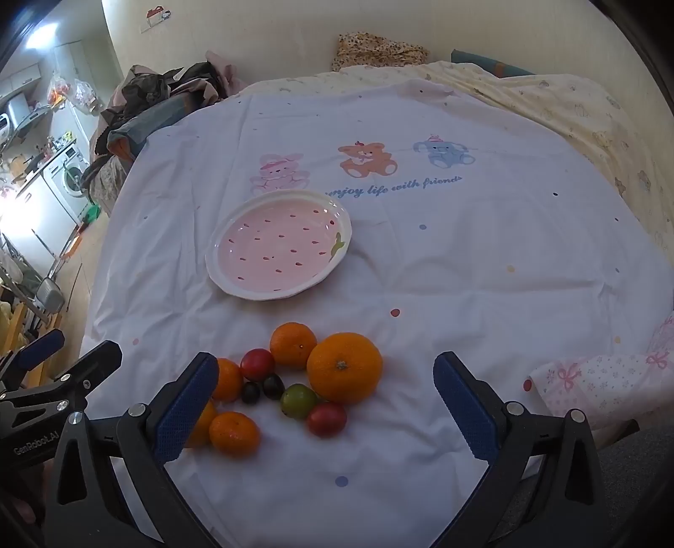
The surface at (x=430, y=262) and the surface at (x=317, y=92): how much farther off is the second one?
About 0.499 metres.
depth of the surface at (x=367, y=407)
About 0.201 metres.
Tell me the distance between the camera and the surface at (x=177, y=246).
About 0.360 metres.
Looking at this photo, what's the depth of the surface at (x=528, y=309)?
About 0.219 metres.
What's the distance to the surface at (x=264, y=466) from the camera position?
About 0.174 metres.
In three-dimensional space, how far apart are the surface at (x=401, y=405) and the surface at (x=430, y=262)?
About 0.170 metres.
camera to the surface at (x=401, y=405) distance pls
About 0.195 metres.
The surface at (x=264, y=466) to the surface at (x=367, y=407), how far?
About 0.103 metres.
